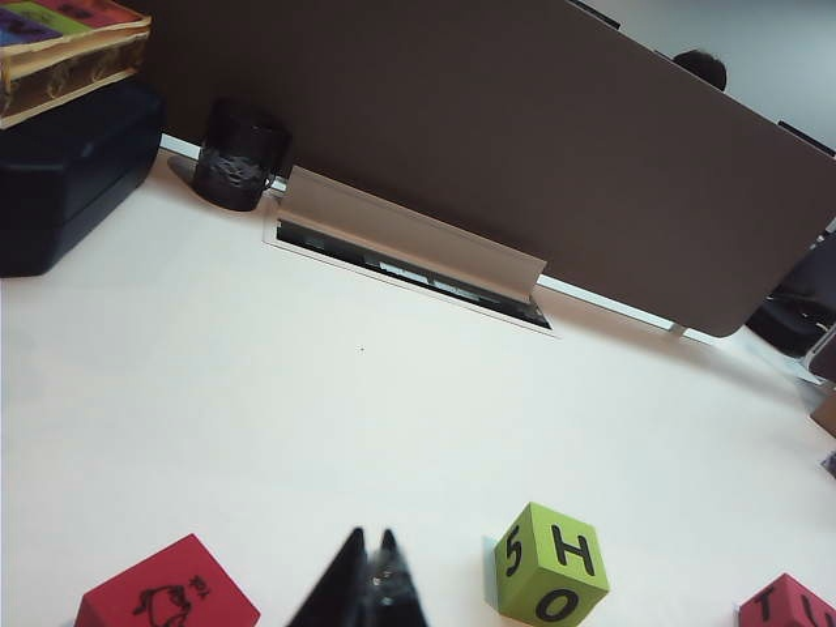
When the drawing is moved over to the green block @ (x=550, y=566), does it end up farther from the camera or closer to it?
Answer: farther
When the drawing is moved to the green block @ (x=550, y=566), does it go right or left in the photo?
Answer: right
